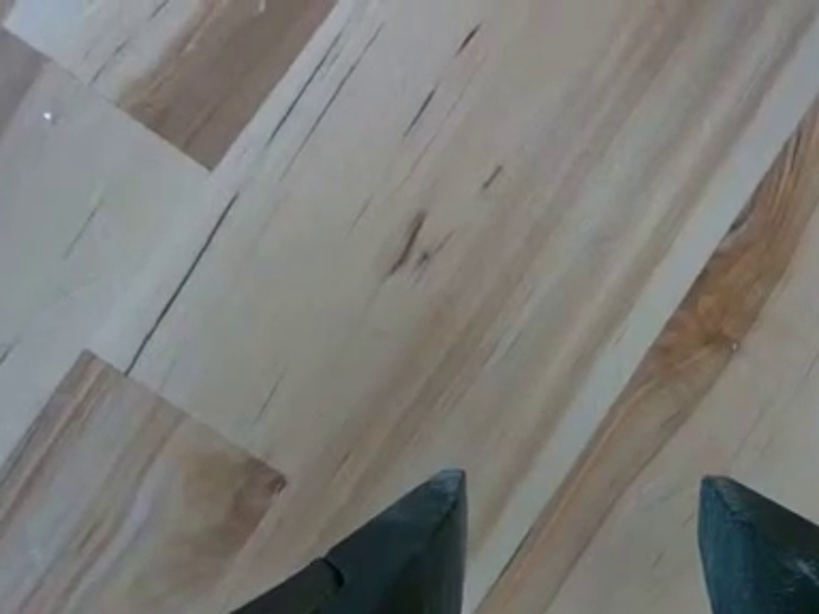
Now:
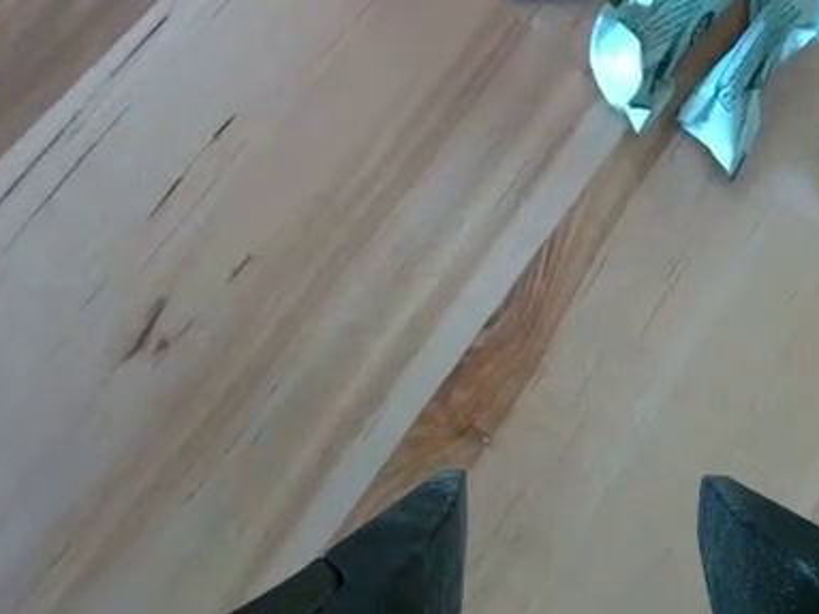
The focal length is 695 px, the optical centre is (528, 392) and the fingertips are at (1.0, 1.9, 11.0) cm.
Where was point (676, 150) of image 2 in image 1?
out of view
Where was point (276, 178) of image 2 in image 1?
[520, 85]
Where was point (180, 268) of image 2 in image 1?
[436, 182]
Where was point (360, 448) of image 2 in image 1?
[610, 355]
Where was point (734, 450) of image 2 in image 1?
out of view
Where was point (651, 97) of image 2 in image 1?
out of view
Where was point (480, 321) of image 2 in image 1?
[725, 224]
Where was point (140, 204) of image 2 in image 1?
[397, 120]
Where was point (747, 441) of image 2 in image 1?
out of view
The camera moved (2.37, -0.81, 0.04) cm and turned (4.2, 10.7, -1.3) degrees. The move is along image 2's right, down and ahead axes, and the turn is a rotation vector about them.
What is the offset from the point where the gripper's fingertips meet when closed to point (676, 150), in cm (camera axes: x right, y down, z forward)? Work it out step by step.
Match in image 1: out of view, so can't triangulate
Depth ≈ 16.1 cm
Right of the camera = (x − centre x) × depth / focal length = (676 − 528) × 16.1 / 695 = 3.4 cm
Down from the camera = (y − centre y) × depth / focal length = (150 − 392) × 16.1 / 695 = -5.6 cm
From the fingertips = (right, down, depth) − fingertips = (3.4, -5.6, 16.1) − (1.0, 1.9, 11.0) = (2.4, -7.5, 5.1) cm
Would the fingertips close on that exact spot? no
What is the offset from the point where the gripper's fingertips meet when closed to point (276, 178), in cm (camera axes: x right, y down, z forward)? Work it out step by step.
Match in image 1: (520, 85)
Lens distortion: small
Without the rotation = (520, 85) rotated by (-4.2, -10.7, 1.3) degrees = (397, 138)
Shift in x = 397 − 276 = 121 px
Pixels from centre = 397 − 528 = -131 px
Depth = (focal length × move right − pixels from centre × move ahead) / shift = (695 × 2.37 − (-131) × 0.04) / 121 = (1647.15 − (-5.24)) / 121 = 1652.39 / 121 = 13.7 cm
Right of the camera = (x − centre x) × depth / focal length = (276 − 528) × 13.7 / 695 = -5.0 cm
Down from the camera = (y − centre y) × depth / focal length = (178 − 392) × 13.7 / 695 = -4.2 cm
From the fingertips = (right, down, depth) − fingertips = (-5.0, -4.2, 13.7) − (1.0, 1.9, 11.0) = (-6.0, -6.1, 2.7) cm
Would the fingertips close on that exact spot? no
